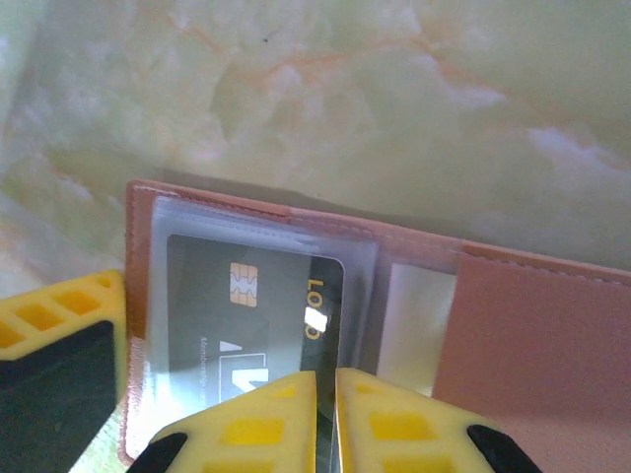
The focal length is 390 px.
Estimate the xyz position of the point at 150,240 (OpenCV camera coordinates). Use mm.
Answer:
(-53, 1, 122)

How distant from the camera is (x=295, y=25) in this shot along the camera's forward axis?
0.324 feet

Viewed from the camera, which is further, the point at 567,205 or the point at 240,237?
the point at 240,237

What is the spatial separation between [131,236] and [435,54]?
0.347ft

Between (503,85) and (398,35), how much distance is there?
0.087 feet

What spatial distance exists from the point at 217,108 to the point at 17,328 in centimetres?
7.4

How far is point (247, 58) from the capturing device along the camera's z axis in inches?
4.14

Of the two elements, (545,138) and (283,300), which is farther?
(283,300)

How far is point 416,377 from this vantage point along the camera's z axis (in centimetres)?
9.5

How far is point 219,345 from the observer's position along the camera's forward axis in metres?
0.11

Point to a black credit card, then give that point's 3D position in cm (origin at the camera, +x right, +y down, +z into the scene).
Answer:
(246, 310), at (-2.0, 2.1, 10.7)

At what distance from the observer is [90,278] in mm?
117

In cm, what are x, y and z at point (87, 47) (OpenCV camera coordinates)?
(-7.8, -6.4, 12.9)

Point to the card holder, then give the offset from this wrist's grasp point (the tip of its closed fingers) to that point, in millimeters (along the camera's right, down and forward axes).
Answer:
(537, 335), offset (46, -15, -11)

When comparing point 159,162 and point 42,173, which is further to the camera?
point 42,173

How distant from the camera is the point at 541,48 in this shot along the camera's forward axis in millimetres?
78

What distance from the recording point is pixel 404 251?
0.09 meters

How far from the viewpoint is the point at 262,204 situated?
10.9 cm

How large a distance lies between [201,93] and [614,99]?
0.10 meters
